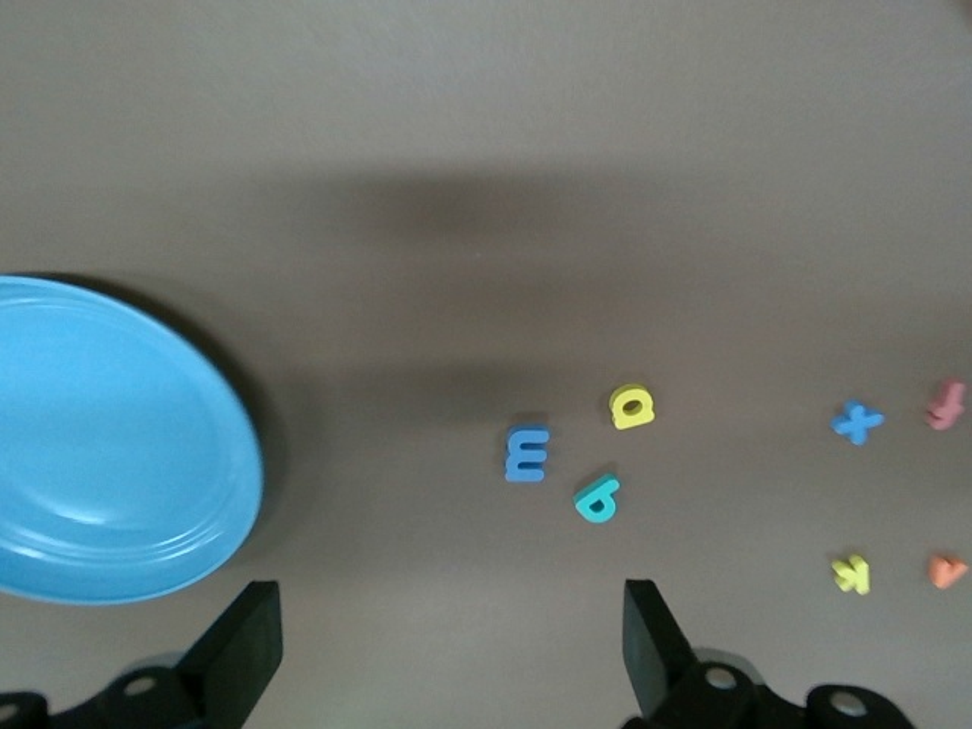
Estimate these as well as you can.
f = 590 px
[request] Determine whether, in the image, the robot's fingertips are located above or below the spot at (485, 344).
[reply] In the image, the robot's fingertips are below the spot at (485, 344).
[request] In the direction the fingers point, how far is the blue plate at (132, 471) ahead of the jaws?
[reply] 16.3 centimetres along the approach axis.
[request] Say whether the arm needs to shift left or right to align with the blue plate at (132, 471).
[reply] Left, judging by the image.
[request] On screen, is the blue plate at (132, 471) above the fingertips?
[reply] Yes.
